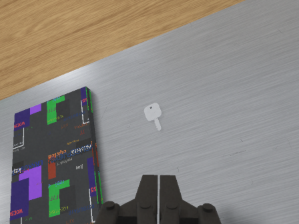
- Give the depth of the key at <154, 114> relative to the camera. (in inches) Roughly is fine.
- 16in.
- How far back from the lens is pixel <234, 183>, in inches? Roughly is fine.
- 13in.
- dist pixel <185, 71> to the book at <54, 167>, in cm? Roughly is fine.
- 27cm.
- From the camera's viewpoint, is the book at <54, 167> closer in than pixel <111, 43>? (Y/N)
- Y.
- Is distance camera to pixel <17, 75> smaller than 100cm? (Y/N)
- N.
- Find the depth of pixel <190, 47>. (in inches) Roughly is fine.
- 17in.
